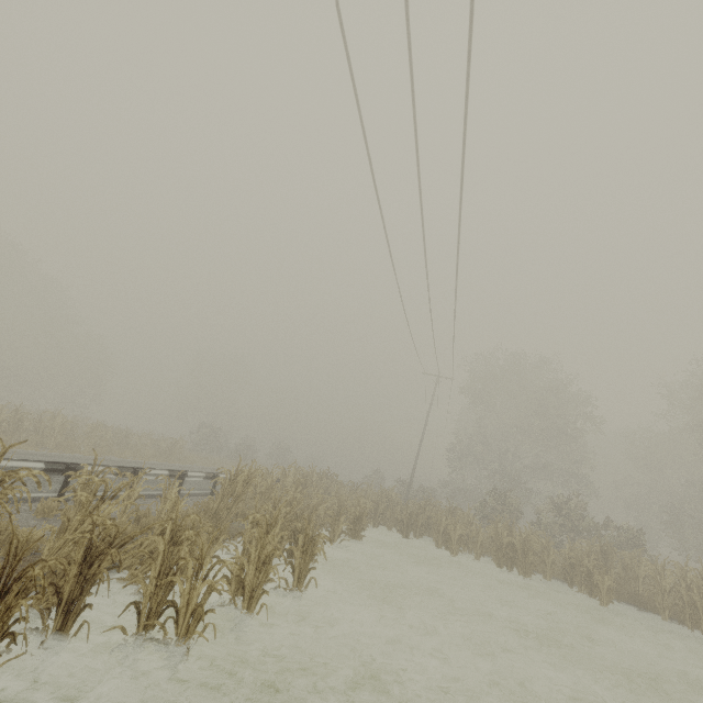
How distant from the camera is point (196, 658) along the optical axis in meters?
5.15

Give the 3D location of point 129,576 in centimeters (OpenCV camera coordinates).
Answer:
(-366, 370, 579)

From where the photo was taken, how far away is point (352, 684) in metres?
5.36

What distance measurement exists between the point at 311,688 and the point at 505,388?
33.4 metres

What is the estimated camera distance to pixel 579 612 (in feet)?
37.3

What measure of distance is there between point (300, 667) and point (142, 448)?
2370 cm

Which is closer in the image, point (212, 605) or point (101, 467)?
point (212, 605)

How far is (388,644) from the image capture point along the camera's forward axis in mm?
6922

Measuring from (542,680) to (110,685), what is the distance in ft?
24.7

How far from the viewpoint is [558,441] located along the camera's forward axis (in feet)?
94.1

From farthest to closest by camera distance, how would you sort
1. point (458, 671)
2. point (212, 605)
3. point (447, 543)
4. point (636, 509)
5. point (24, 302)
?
point (24, 302) → point (636, 509) → point (447, 543) → point (458, 671) → point (212, 605)

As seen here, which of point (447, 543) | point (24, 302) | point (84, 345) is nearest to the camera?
point (447, 543)

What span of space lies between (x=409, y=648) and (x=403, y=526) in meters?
10.4

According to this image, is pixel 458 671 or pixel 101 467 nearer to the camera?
pixel 458 671

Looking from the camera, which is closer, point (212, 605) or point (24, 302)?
point (212, 605)

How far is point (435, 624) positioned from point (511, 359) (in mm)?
30944

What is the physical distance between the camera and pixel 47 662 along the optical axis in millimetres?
4023

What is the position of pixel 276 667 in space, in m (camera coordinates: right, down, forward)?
(-1.15, 4.83, 5.37)

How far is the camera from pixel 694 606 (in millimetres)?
10992
